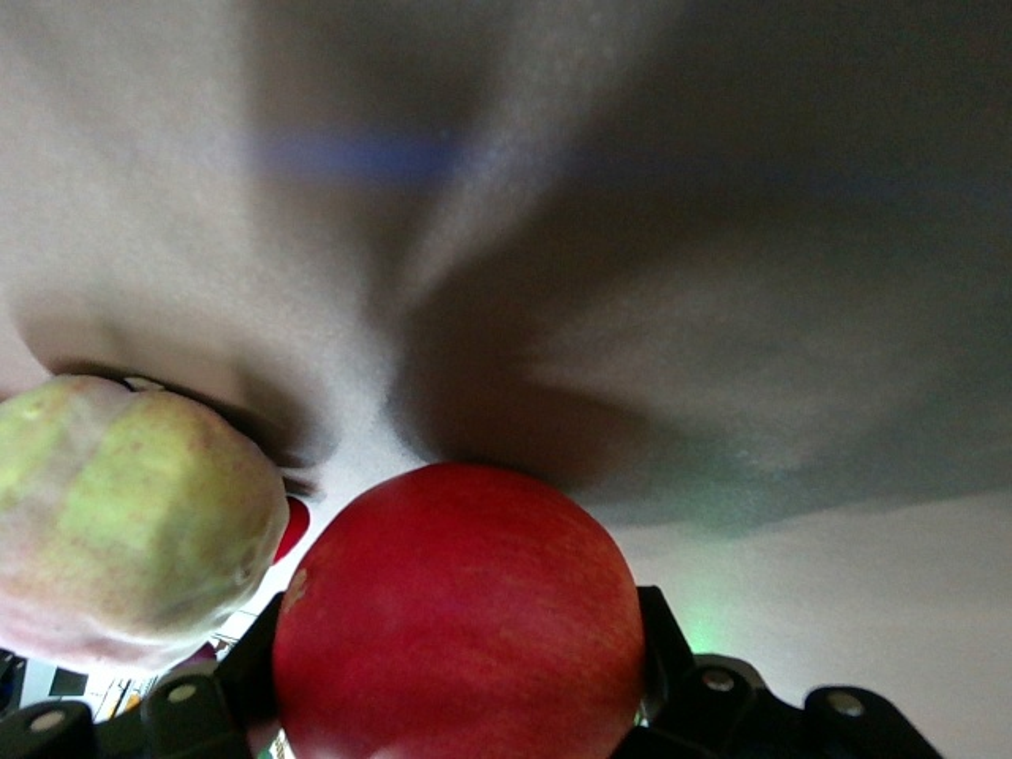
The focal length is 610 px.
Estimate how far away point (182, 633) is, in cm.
14.5
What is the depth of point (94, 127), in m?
0.078
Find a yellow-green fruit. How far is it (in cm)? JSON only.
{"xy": [128, 522], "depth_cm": 13.3}
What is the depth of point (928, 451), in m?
0.098
